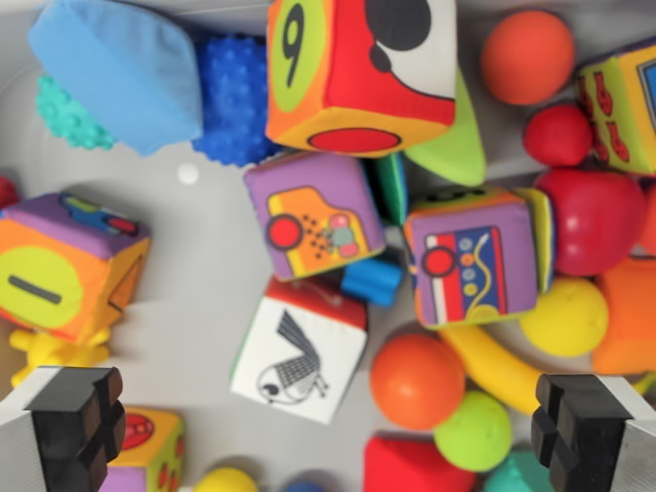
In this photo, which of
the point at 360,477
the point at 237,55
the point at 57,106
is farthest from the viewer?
the point at 360,477

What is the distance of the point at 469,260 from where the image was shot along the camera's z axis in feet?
1.11

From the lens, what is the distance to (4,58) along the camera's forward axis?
360 mm

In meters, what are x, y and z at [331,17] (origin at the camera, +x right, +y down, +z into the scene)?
(-0.002, -0.104, 0.236)

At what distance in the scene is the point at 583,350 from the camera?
15.12 inches

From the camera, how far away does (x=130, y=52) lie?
285 mm

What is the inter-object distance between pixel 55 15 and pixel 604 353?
0.43m

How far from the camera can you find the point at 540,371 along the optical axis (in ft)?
1.38

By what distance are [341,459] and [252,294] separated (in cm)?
17.1

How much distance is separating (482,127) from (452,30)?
0.481ft

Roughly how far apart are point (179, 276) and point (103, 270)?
0.08 metres

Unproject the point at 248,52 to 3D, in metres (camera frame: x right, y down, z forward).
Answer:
(-0.054, -0.121, 0.324)

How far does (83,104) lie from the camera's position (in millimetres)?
328

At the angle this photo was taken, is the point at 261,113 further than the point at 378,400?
No

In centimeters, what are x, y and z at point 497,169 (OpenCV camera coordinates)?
(12.6, -6.0, 40.3)

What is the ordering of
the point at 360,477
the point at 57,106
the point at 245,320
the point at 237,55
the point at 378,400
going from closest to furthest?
the point at 237,55 → the point at 57,106 → the point at 378,400 → the point at 245,320 → the point at 360,477

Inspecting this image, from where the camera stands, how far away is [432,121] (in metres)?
0.26

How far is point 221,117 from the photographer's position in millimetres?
323

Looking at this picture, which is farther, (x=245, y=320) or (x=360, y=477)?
(x=360, y=477)

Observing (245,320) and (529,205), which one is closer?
(529,205)

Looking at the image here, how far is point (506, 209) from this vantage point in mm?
335

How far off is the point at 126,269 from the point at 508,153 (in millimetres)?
304

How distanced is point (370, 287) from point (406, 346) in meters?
0.05
